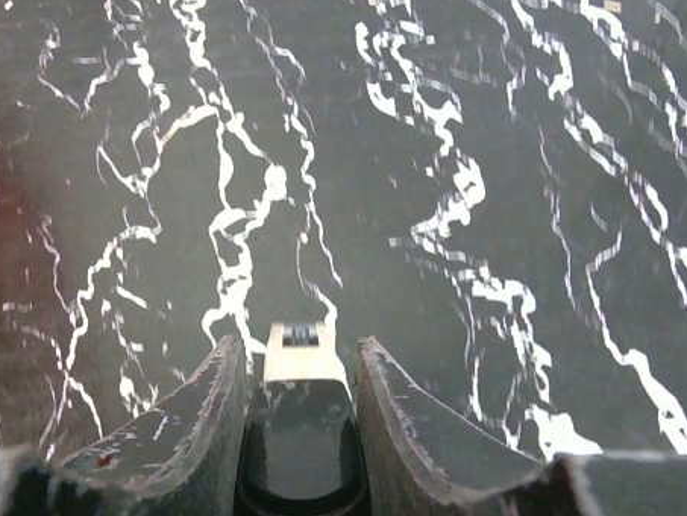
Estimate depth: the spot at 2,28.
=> Roughly 36.0 cm
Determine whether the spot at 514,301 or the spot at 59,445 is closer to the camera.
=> The spot at 59,445
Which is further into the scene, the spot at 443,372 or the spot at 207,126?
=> The spot at 207,126
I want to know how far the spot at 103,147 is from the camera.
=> Roughly 32.0 cm
